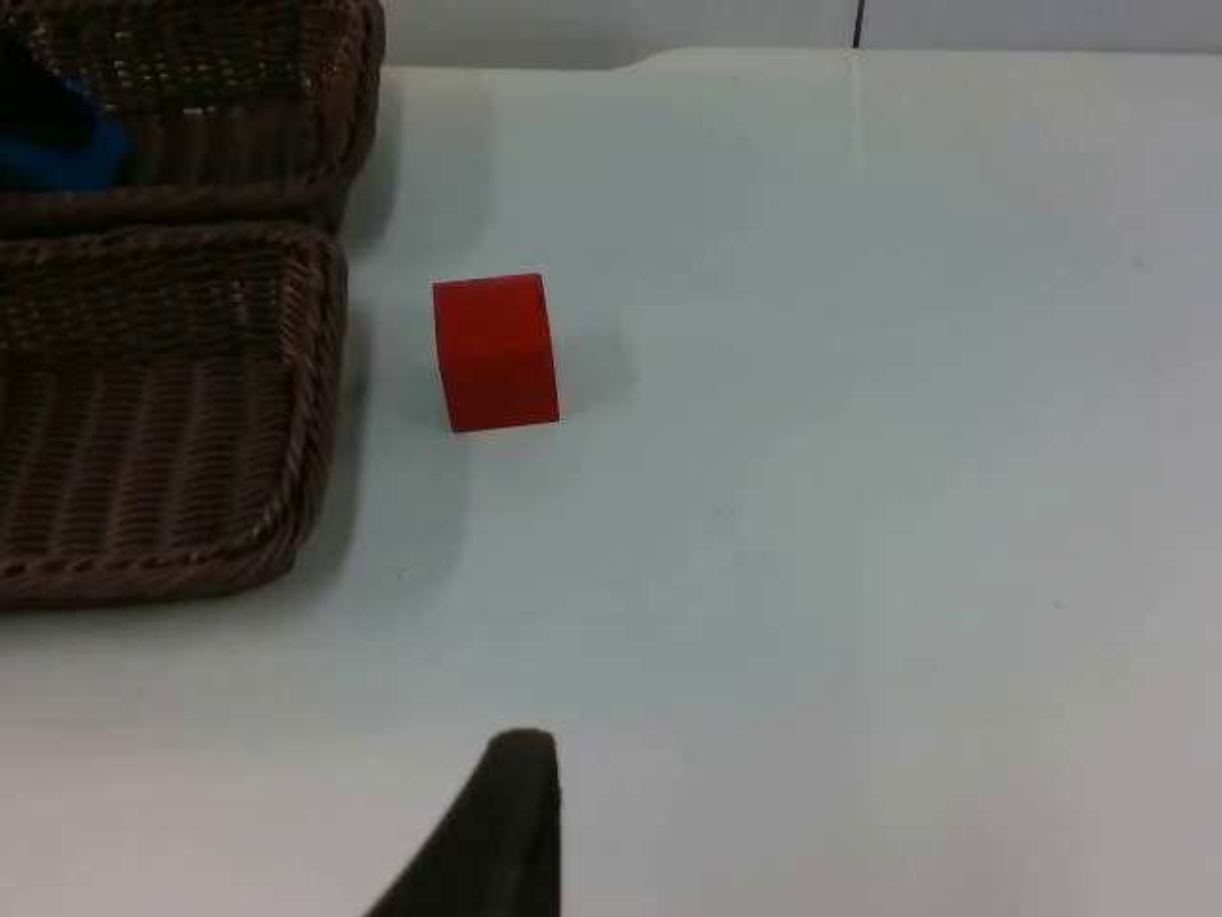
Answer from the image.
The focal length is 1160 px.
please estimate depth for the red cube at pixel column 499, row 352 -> I'd say 49.1 centimeters.
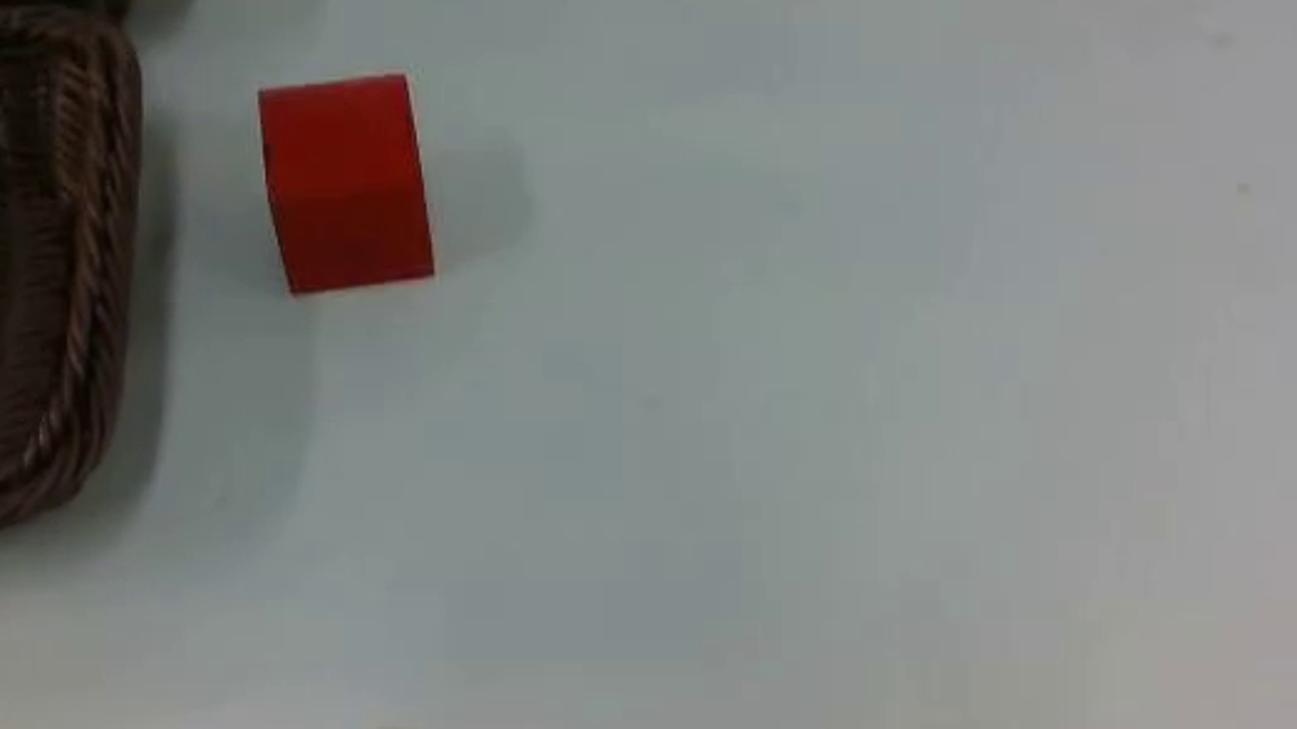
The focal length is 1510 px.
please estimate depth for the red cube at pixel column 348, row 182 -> I'd say 47.0 centimeters.
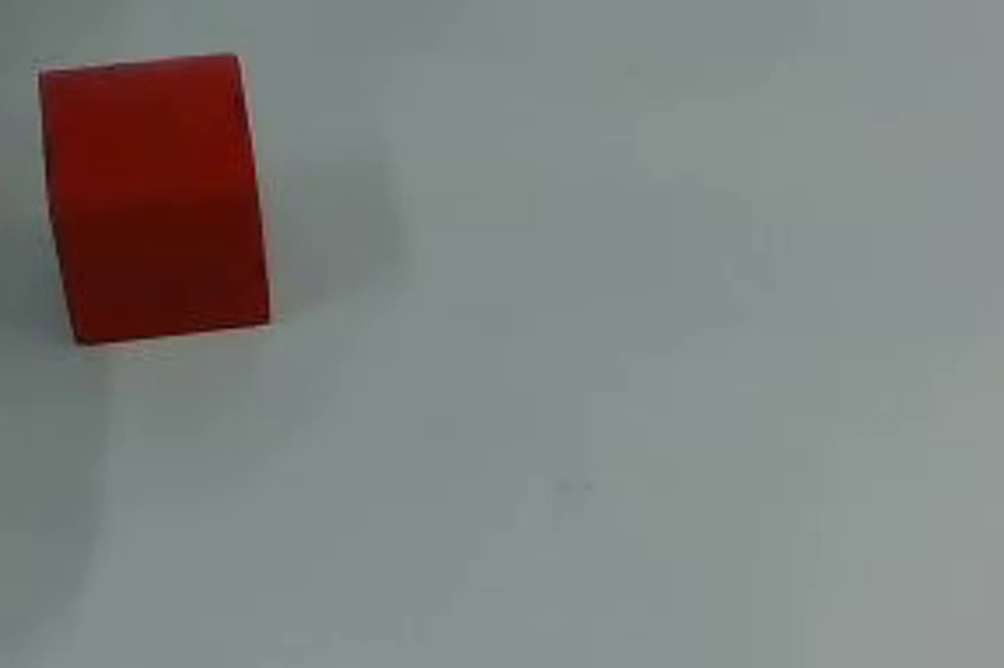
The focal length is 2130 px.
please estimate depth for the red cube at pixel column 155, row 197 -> I'd say 49.2 centimeters.
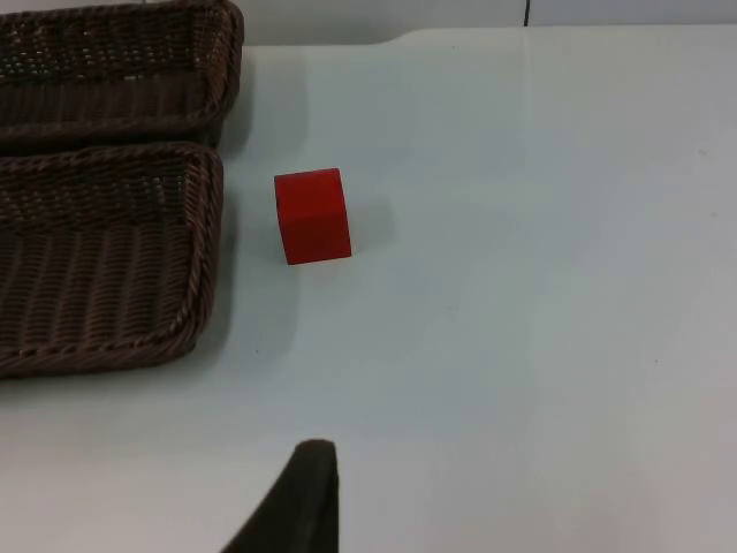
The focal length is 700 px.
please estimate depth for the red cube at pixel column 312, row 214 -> I'd say 49.3 centimeters.
